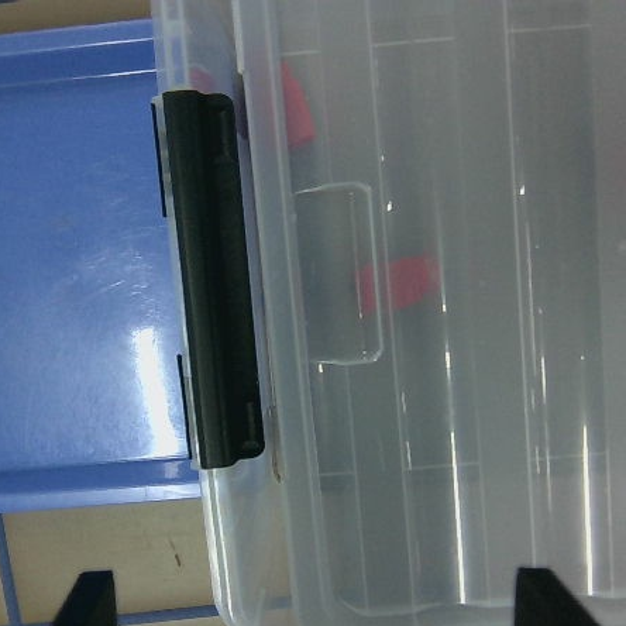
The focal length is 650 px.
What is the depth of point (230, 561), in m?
0.330
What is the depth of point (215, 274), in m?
0.310
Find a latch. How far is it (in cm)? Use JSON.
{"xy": [216, 282], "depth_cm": 31.1}
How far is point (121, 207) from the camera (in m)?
0.478
